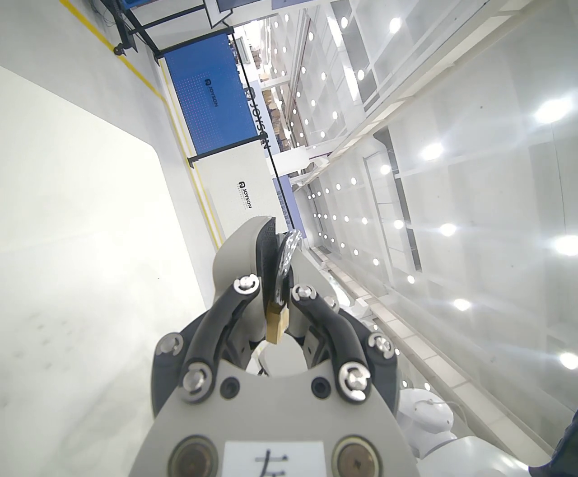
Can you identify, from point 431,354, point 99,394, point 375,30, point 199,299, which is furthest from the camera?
point 431,354

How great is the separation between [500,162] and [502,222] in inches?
63.18

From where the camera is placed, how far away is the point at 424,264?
8604 mm

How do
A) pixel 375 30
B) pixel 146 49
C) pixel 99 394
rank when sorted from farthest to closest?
pixel 375 30, pixel 146 49, pixel 99 394

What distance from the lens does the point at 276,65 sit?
36.123 ft

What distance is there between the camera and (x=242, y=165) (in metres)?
3.08

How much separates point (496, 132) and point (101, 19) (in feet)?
25.80

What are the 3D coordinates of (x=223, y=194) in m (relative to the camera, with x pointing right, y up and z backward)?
(-0.837, 0.647, -3.162)

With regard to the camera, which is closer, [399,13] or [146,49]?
[146,49]

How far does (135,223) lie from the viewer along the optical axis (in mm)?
426

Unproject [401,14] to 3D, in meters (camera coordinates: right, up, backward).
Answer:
(3.493, 6.487, -5.640)

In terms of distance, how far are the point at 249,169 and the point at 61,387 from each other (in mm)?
3113

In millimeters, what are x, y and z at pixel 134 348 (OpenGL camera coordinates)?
(-241, -182, -343)

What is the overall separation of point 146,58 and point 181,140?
100.0 cm

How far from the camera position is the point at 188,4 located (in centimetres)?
216.2

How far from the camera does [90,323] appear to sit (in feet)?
0.91

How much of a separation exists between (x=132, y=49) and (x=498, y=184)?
8.09 m

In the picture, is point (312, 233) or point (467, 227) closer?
point (467, 227)

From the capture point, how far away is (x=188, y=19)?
7.691 ft

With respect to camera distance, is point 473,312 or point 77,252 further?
point 473,312

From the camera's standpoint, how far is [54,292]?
23.7 cm

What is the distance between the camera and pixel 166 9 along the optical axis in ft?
6.96

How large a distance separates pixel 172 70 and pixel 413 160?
812.6cm
